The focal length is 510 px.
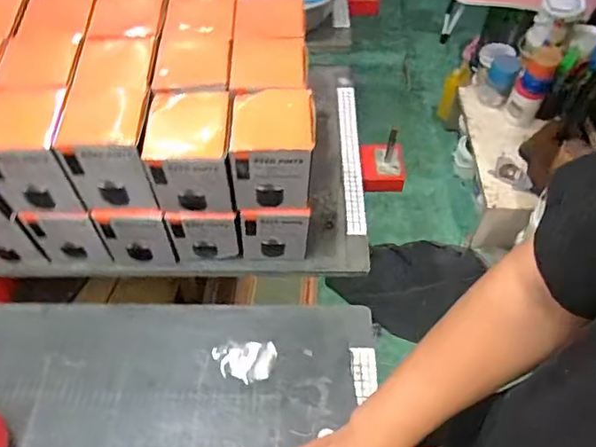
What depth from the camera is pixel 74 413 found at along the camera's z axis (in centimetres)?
62.5

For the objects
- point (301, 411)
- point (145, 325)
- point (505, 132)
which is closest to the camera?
point (301, 411)

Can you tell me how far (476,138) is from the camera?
174.1 cm

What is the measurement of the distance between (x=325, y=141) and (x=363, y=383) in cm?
41.9

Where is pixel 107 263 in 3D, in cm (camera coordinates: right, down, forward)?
(-27.3, 5.8, 73.7)

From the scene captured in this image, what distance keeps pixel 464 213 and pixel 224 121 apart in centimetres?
138.1

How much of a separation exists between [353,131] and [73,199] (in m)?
0.473

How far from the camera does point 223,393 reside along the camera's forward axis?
640 millimetres

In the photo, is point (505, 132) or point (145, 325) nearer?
point (145, 325)

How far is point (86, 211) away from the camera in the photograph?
64.0 centimetres

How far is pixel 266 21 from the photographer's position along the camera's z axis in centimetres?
65.9

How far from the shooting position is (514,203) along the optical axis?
153.1cm

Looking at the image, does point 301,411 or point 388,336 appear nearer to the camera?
point 301,411

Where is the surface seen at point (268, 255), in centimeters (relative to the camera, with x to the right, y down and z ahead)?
(-4.3, 4.7, 73.9)

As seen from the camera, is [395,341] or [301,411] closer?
[301,411]

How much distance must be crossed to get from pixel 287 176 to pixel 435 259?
3.900ft

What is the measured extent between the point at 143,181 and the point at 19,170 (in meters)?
0.134

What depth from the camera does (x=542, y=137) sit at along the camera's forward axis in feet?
5.105

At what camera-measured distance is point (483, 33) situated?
2.086 meters

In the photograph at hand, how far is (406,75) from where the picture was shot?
7.280ft

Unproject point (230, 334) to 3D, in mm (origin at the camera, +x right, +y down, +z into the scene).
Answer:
(-90, 148, 683)

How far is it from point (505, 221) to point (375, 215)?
460mm

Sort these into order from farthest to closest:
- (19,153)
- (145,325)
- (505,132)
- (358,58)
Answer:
(358,58) > (505,132) > (145,325) > (19,153)
